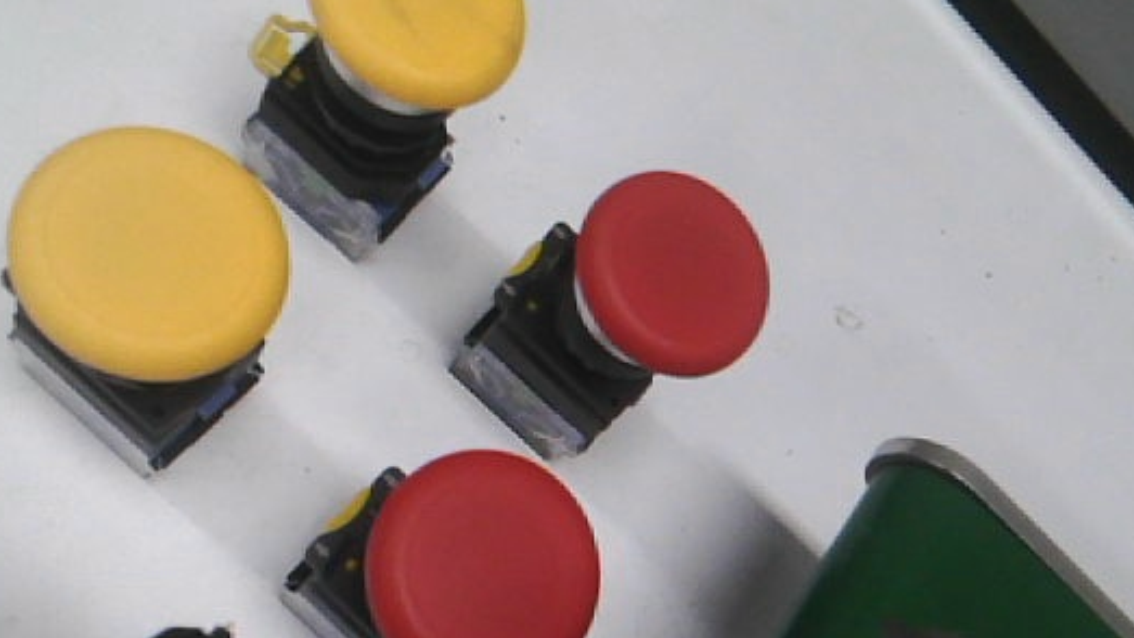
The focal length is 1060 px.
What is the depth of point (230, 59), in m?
0.24
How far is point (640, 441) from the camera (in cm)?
26.6
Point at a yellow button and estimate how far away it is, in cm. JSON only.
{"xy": [148, 241], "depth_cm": 15.4}
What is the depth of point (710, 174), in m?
0.29
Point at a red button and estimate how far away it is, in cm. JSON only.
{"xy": [480, 545], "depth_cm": 16.5}
